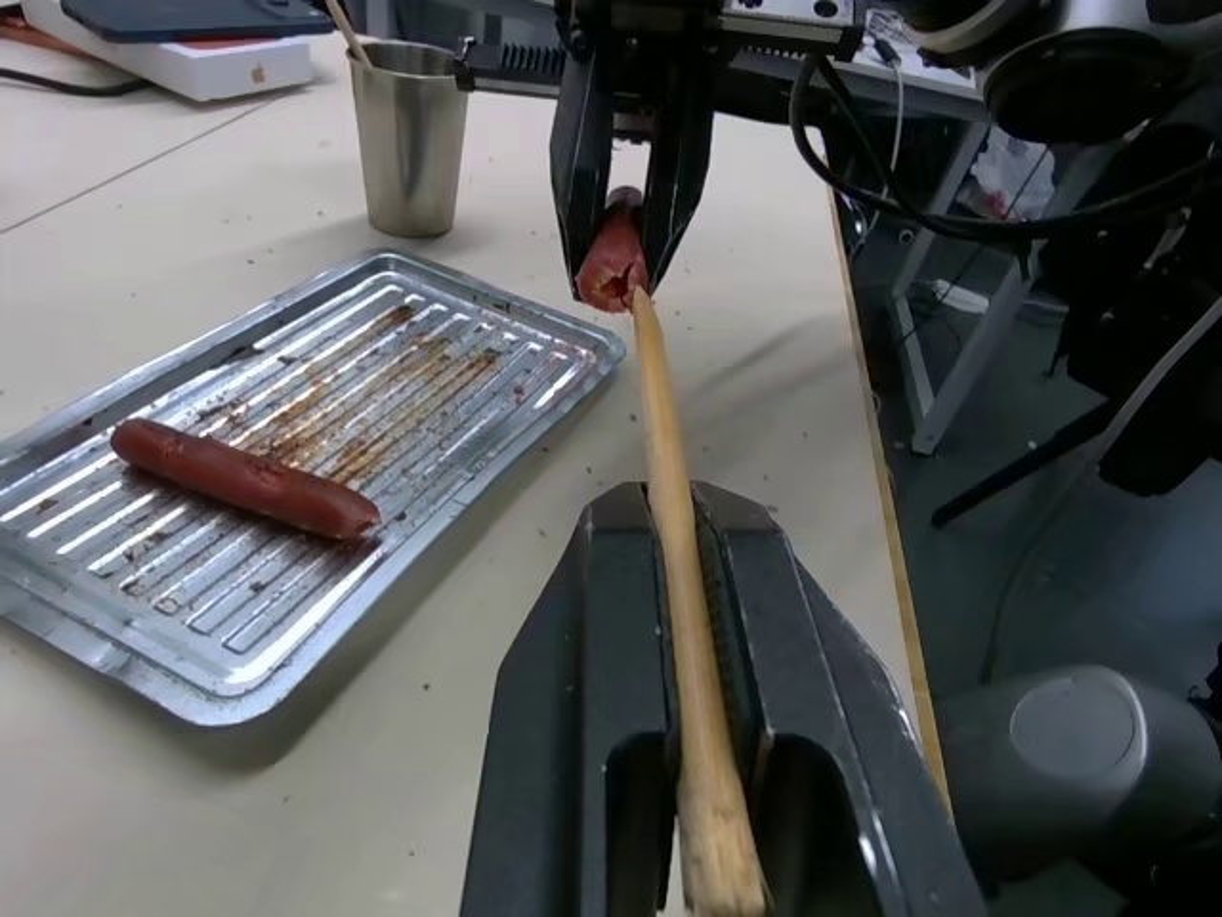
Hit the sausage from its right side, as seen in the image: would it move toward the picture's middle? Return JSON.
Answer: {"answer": "no"}
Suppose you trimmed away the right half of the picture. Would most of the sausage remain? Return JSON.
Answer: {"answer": "yes"}
